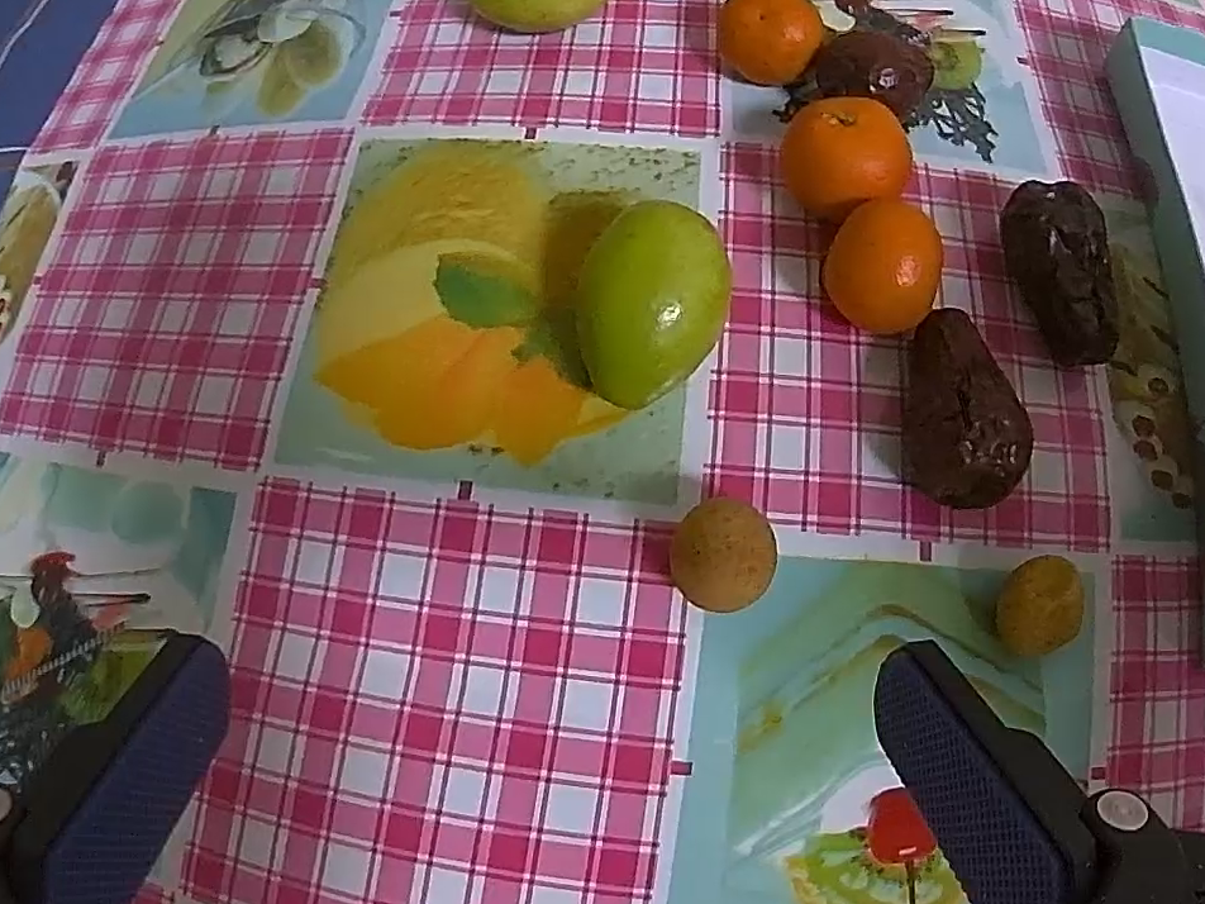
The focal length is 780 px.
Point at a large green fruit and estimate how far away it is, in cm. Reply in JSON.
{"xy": [656, 272], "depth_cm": 18.1}
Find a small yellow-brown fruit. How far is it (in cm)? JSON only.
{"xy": [725, 552], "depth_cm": 16.9}
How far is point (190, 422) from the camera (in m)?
0.220
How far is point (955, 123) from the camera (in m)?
0.226
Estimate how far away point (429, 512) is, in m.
0.202
